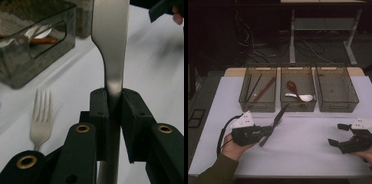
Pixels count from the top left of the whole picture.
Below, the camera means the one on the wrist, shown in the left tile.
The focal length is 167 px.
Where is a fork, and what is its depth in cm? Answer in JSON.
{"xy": [41, 115], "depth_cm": 20.5}
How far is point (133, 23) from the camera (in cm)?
43.1
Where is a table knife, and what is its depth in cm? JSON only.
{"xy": [110, 42], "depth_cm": 9.2}
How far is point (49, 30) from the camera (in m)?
0.317
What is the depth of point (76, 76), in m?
0.266
